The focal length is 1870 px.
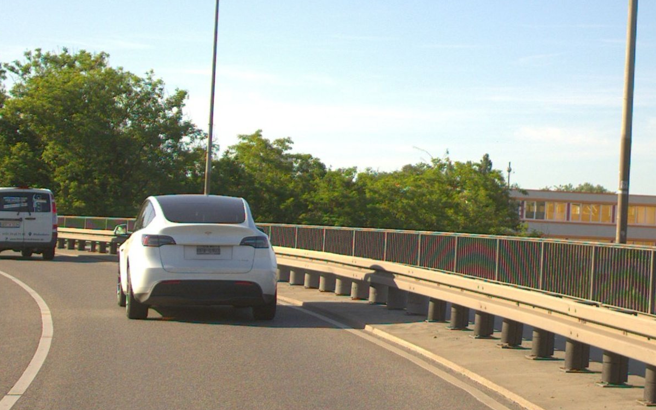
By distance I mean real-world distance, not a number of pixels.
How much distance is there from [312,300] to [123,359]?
10513mm

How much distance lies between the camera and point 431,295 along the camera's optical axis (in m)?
24.1

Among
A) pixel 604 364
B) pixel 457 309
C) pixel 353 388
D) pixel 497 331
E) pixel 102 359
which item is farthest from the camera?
pixel 457 309

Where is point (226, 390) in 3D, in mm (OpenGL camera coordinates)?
(-821, -1488, -15179)

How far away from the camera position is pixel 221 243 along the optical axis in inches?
910

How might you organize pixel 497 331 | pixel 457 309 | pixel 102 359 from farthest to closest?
1. pixel 457 309
2. pixel 497 331
3. pixel 102 359

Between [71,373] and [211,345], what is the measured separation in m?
3.22

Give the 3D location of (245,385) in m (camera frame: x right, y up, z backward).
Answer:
(-0.68, -1.48, -15.51)

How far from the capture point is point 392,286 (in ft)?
87.3

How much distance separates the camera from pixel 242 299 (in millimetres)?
23143

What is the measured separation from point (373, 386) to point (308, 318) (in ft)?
28.4

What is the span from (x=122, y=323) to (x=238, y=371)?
249 inches

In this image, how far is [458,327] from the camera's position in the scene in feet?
70.5

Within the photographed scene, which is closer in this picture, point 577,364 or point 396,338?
point 577,364

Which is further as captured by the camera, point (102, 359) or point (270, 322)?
point (270, 322)

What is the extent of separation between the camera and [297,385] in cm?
1575

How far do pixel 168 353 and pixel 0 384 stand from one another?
3.33 meters

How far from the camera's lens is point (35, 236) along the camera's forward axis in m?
48.0

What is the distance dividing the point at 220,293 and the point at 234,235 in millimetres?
733

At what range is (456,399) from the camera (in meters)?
14.7

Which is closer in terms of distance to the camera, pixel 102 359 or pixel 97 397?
pixel 97 397

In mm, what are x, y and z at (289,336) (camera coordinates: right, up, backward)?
(-437, -1482, -21263)

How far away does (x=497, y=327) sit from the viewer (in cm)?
2011
